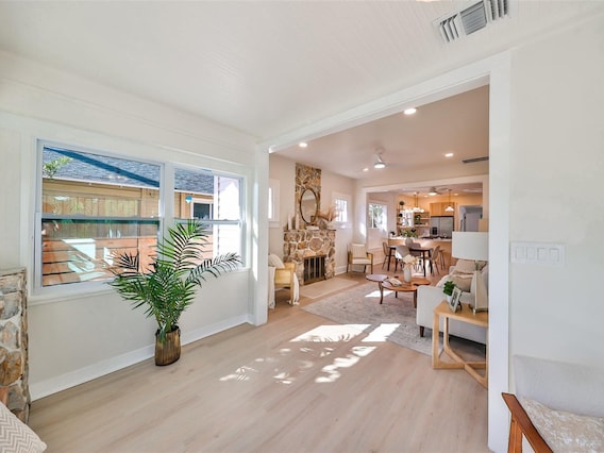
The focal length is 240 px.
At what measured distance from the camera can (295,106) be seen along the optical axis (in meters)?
2.46

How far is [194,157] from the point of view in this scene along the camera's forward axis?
2.87 m

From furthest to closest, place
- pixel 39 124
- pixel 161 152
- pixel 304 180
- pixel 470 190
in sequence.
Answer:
pixel 470 190 > pixel 304 180 > pixel 161 152 > pixel 39 124

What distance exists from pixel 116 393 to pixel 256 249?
1.92 m

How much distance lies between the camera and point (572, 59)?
1217mm

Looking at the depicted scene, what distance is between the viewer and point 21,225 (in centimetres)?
195

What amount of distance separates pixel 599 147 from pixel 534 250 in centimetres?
60

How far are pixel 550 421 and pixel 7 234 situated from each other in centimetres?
344

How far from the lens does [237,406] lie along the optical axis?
73.3 inches

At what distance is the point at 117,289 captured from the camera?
2352 mm

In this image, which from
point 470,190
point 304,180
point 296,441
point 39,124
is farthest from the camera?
point 470,190

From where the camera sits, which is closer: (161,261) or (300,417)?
(300,417)

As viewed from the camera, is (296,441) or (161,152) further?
(161,152)

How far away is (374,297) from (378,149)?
8.87ft

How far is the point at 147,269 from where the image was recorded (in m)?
2.60

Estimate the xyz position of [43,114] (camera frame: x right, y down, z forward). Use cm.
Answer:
(-202, -88, 200)

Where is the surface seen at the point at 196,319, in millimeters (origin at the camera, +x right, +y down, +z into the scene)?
(-1253, 1118, 2948)

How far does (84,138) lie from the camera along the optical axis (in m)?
2.18

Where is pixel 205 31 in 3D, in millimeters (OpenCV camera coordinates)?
(-588, -1209, 1522)

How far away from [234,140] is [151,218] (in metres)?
1.35

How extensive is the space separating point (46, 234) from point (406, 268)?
14.2 feet

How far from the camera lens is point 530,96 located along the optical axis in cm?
132

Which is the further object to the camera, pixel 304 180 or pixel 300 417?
pixel 304 180
